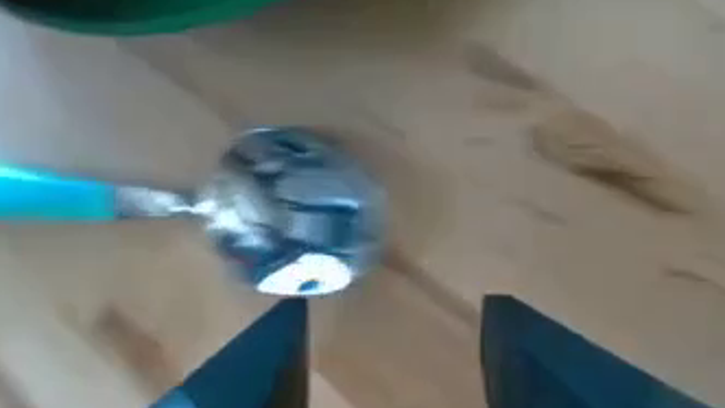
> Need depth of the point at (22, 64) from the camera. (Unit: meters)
0.216 meters
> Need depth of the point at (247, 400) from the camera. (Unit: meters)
0.071 meters
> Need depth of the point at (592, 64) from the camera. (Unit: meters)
0.137 meters
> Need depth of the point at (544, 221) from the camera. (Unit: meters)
0.145 meters
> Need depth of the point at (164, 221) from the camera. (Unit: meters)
0.195 meters
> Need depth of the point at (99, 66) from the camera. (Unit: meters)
0.201 meters
